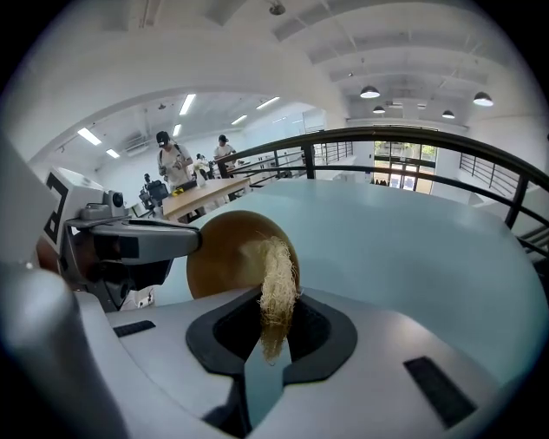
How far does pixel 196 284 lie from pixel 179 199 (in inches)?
52.62

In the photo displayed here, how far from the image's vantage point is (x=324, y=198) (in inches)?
18.74

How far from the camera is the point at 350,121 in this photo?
4.886 metres

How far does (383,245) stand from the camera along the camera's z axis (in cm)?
22.4

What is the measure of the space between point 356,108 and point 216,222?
7320 millimetres

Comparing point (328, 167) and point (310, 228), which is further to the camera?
point (328, 167)

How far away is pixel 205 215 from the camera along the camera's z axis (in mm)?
550

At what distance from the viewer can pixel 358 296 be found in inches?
6.25

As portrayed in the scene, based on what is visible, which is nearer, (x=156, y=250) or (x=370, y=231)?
(x=156, y=250)

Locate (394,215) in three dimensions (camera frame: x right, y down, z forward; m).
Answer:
(0.342, -0.011, 0.297)

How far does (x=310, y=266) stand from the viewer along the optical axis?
0.758 ft

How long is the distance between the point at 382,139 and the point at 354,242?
65.0cm

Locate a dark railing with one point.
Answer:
[412,134]

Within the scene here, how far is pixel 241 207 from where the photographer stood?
0.549m

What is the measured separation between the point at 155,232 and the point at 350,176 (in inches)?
265.12

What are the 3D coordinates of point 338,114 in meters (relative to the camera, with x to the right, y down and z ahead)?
(2.779, -4.570, 4.422)

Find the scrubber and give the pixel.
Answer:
(277,291)

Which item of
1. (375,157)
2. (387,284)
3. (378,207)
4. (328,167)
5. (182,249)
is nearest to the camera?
(182,249)

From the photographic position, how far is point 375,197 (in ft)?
1.339
